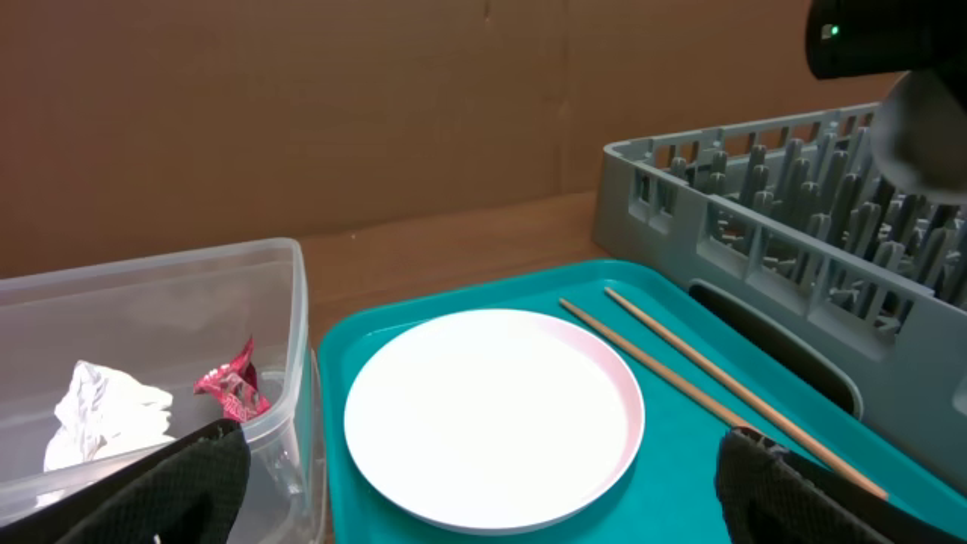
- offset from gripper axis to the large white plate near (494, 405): right 0.007 metres / down 0.148 metres
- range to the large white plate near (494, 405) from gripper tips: 0.235 metres
